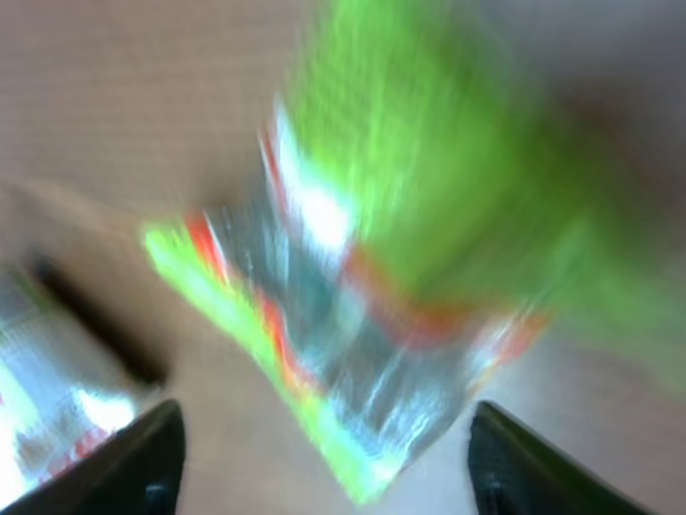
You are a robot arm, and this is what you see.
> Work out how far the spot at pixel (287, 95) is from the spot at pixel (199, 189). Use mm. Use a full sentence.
The 3D distance between the spot at pixel (287, 95) and the spot at pixel (199, 189) comes to 61mm.
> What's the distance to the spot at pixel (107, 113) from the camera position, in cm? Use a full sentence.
The spot at pixel (107, 113) lies at roughly 20.0cm from the camera.
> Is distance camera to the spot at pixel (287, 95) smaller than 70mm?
Nope
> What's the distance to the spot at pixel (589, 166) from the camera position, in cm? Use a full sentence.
From the viewpoint of this photo, the spot at pixel (589, 166) is 14.3cm away.
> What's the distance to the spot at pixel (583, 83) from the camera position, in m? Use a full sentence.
The spot at pixel (583, 83) appears at a camera distance of 0.134m.
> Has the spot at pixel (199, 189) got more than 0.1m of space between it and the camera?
Yep
